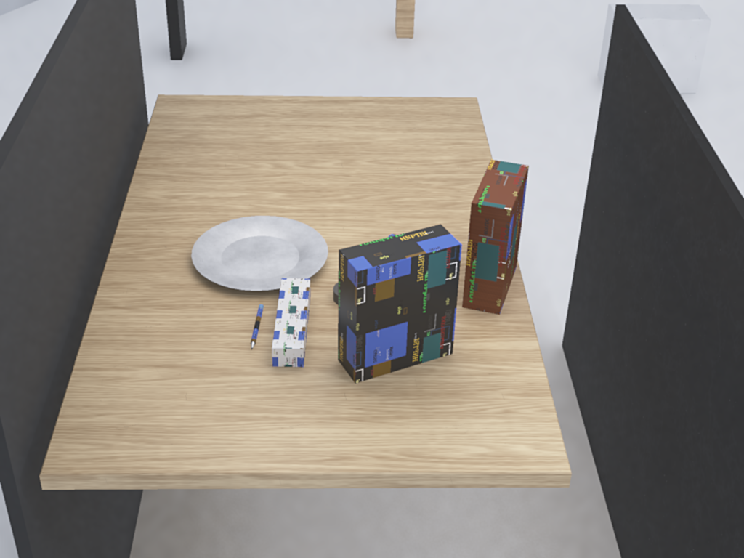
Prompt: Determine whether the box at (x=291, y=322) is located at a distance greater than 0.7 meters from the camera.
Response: Yes.

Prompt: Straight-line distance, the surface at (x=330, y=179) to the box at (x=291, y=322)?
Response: 0.5 meters.

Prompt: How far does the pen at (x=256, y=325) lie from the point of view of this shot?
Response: 1.7 meters.

